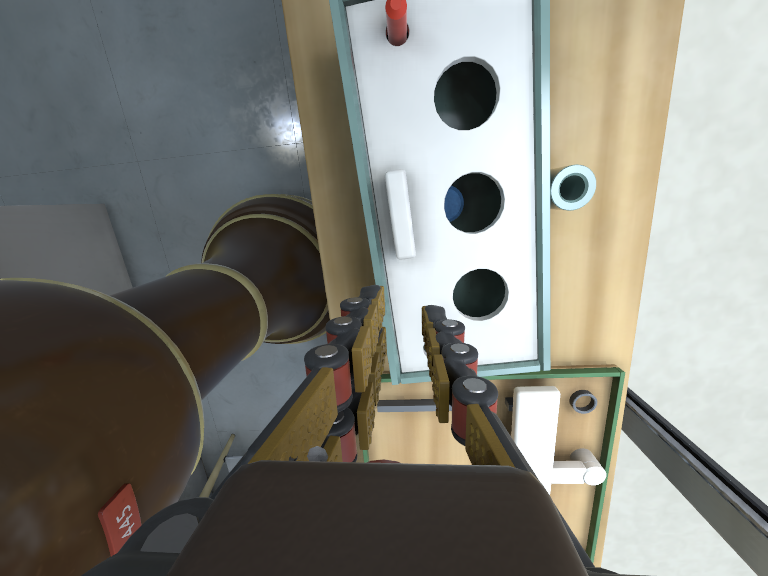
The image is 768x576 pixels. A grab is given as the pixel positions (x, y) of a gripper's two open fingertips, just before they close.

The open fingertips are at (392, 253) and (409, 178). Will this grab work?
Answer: No

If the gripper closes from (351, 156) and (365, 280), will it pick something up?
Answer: No

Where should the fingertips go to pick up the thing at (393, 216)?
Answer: [[376, 218], [426, 210]]

